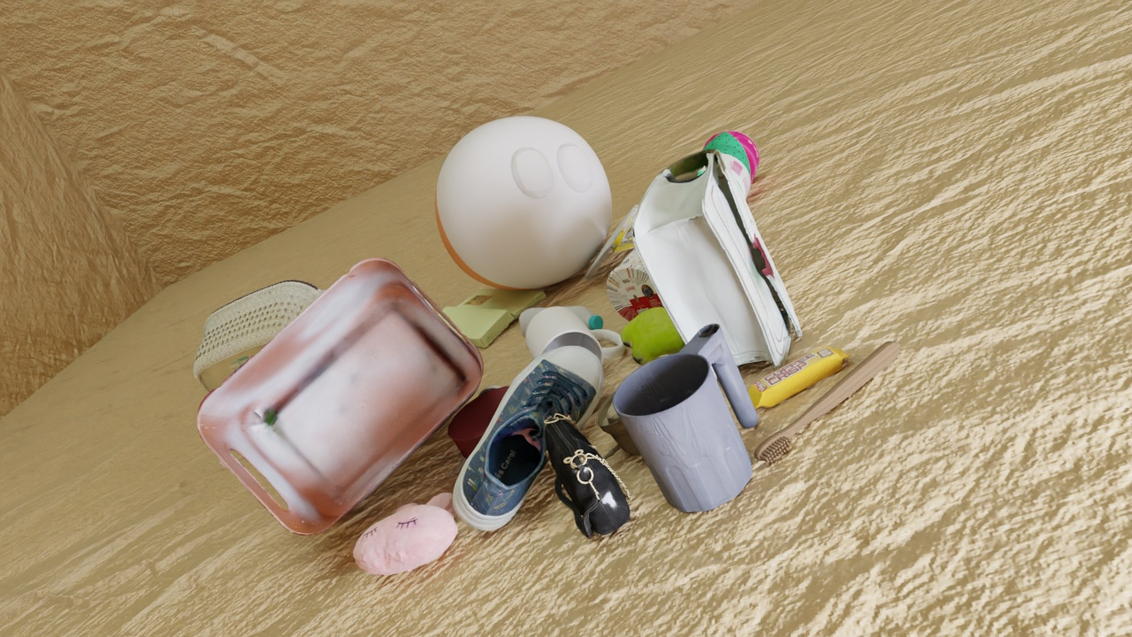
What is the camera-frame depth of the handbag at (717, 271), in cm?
78.9
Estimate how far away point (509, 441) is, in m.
0.76
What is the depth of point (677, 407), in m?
0.63
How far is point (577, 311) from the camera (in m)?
1.03
